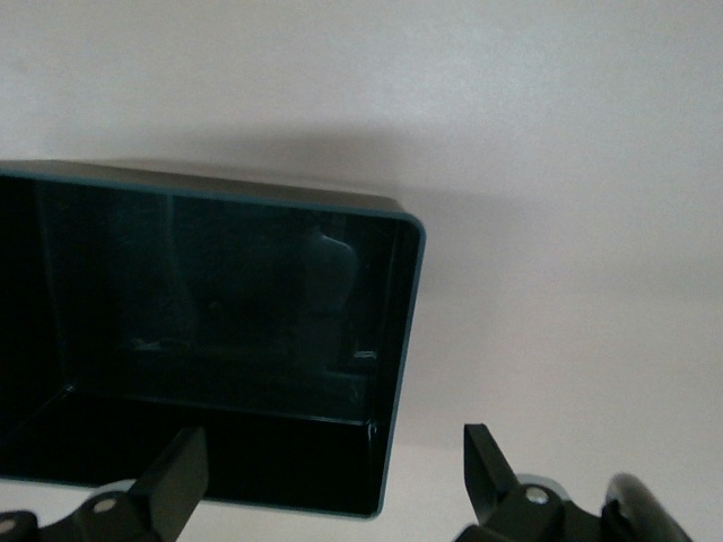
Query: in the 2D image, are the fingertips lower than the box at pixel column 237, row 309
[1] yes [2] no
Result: 1
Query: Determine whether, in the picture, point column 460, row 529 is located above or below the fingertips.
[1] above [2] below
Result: 2
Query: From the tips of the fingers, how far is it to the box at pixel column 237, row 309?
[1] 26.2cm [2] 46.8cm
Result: 1
